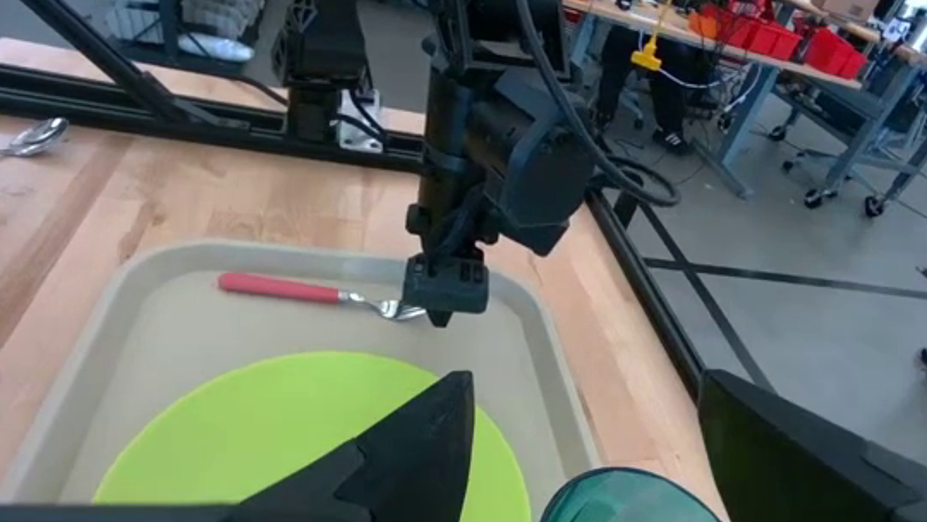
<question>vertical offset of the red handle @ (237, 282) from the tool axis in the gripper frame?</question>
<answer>0.094 meters down</answer>
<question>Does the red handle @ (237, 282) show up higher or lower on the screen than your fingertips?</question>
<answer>higher</answer>
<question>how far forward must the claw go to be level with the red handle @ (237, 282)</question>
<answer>roughly 0.335 meters</answer>
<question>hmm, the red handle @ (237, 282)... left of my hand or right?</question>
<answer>left</answer>
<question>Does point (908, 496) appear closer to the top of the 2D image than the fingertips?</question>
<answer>no</answer>
